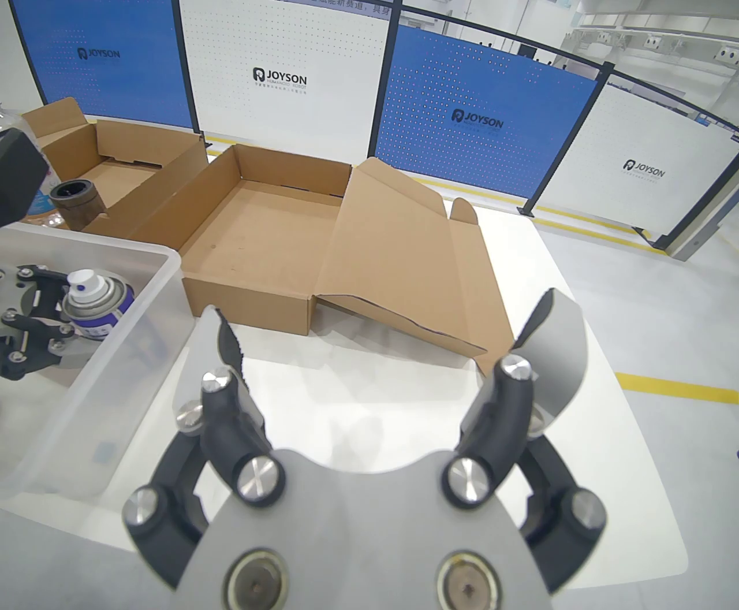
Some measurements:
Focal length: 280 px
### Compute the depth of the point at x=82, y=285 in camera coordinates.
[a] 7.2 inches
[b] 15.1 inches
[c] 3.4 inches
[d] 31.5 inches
[a]

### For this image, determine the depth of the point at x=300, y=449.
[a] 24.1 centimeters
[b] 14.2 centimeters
[a]

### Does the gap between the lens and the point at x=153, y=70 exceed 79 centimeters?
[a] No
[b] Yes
[b]

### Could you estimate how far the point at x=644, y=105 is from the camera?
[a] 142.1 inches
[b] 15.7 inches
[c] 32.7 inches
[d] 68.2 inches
[d]

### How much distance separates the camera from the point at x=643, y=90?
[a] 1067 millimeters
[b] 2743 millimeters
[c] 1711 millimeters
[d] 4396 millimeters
[c]

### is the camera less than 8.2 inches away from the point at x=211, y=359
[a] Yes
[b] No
[a]

